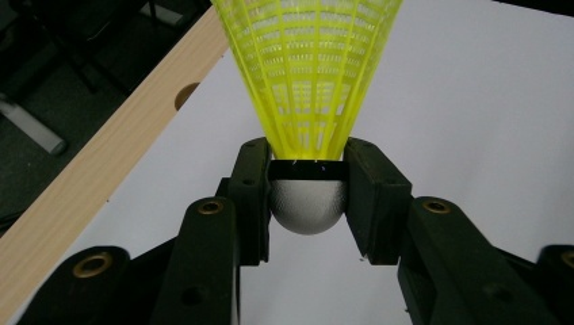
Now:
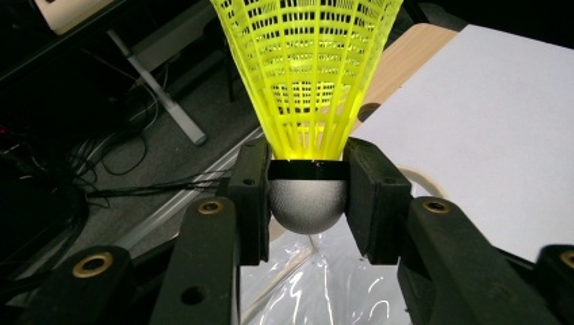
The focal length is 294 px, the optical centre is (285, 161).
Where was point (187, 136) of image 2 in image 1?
[39, 145]
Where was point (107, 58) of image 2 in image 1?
out of view
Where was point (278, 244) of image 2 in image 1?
out of view
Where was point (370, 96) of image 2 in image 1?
[192, 73]
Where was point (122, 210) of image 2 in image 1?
out of view
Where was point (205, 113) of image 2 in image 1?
[60, 112]
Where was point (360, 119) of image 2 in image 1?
[179, 109]
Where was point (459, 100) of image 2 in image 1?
hidden
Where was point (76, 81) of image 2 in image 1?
out of view
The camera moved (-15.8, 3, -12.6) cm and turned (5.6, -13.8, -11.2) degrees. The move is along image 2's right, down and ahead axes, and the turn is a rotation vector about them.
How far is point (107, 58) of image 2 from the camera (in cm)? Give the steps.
In image 1: out of view, so can't triangulate
Estimated depth ≈ 148.9 cm
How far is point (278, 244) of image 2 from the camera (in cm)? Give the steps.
In image 1: out of view, so can't triangulate
Estimated depth ≈ 39.9 cm
